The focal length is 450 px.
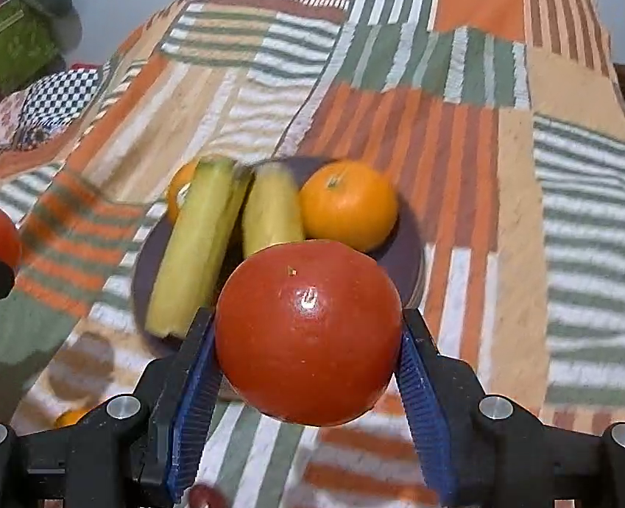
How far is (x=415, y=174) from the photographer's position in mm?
345

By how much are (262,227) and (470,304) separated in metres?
0.131

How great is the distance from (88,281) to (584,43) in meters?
0.589

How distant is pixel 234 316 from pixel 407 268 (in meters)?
0.186

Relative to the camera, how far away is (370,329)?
0.094 metres

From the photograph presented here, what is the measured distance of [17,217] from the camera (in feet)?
1.187

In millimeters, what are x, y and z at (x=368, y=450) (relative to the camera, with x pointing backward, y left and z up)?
(-214, -28, -99)

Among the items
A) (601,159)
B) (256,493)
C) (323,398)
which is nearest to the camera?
(323,398)

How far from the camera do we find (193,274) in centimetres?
24.8

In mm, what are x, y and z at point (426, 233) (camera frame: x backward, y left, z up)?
(-301, -77, 13)

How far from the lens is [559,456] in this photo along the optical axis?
65 millimetres

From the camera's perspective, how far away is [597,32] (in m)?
0.457

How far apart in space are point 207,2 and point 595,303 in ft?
1.733

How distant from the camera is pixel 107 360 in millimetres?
268

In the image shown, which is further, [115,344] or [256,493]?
[115,344]

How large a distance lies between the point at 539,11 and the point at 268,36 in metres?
0.344

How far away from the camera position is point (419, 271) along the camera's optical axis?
26.3cm

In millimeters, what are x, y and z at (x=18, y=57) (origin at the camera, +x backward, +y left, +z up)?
(-1207, 1007, 649)

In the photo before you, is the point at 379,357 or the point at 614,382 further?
the point at 614,382

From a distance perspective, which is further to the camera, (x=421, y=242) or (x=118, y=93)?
(x=118, y=93)

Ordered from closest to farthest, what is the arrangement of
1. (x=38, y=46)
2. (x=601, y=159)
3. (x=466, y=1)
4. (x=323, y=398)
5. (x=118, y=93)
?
(x=323, y=398), (x=601, y=159), (x=118, y=93), (x=466, y=1), (x=38, y=46)

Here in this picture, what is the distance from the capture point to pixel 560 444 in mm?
67

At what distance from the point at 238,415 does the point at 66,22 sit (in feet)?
5.586
